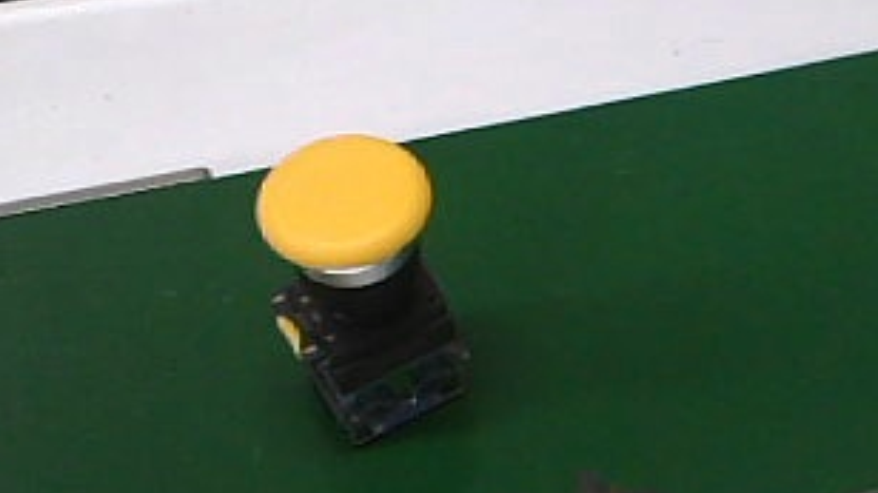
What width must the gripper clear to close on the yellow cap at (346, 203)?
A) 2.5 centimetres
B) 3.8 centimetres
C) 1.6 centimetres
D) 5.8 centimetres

B

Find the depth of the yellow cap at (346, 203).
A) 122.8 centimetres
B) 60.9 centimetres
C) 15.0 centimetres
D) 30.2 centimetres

D

